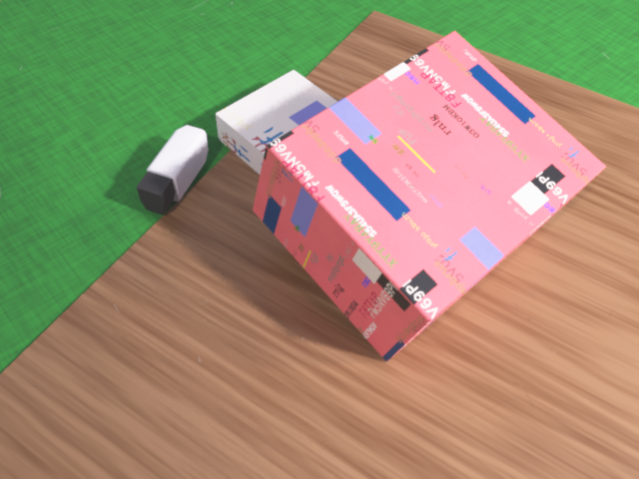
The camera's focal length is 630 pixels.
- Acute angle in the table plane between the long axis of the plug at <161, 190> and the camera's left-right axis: 70 degrees
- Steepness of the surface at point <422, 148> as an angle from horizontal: 13 degrees
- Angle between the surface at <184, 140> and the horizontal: 0 degrees
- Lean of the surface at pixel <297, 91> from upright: 90 degrees
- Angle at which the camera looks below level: 53 degrees
